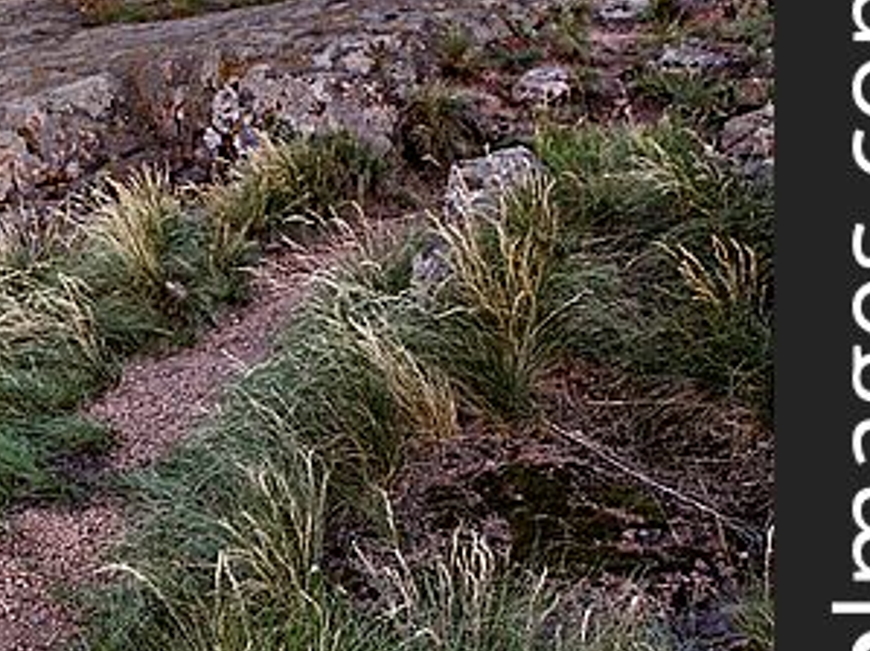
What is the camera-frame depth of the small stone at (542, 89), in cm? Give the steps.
Edge pixels: (513, 86), (572, 86)
True size parallel to the image plane ≈ 31.7 cm
Size in pixels = 572 − 513 = 59 px
Focal length ≈ 1450 px
Depth = focal length × true size ÷ size in pixels = 1450 × 31.7 ÷ 59 = 779.1 cm
